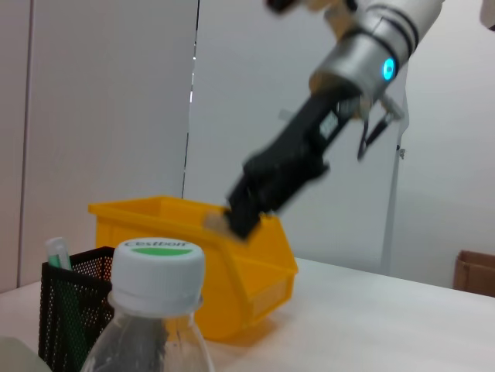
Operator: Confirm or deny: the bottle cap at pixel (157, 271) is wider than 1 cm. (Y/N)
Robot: Y.
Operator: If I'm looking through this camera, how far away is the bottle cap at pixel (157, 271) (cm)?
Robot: 15.1
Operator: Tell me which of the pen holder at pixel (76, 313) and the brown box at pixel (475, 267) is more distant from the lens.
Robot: brown box
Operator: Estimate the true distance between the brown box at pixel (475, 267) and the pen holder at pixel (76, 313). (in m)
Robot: 2.109
